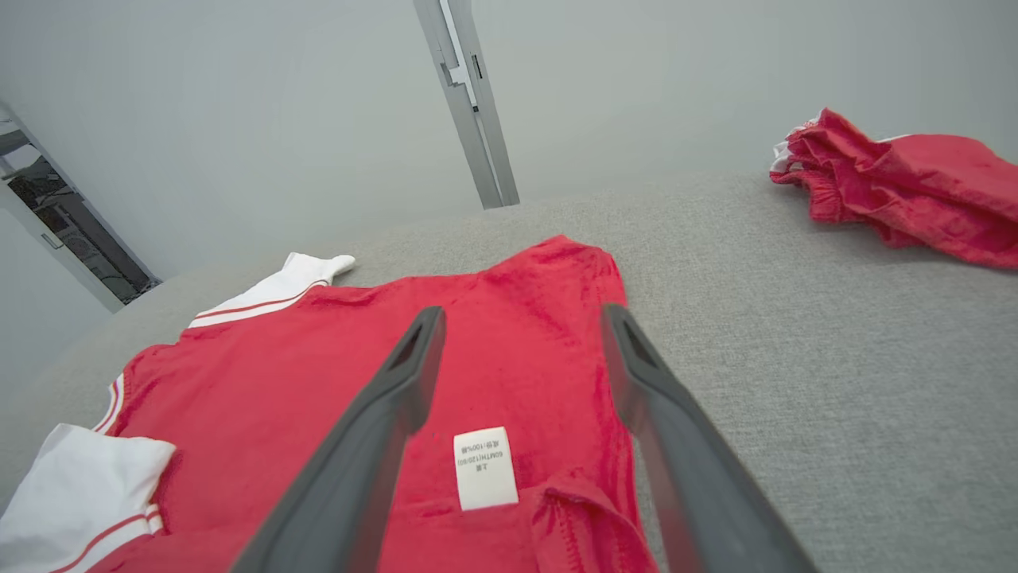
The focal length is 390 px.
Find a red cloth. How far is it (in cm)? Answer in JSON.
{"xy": [899, 183], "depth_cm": 22.2}
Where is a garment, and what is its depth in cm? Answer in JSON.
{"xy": [317, 375], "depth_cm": 27.7}
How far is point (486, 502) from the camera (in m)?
0.170
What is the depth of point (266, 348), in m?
0.317
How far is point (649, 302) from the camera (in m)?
0.256
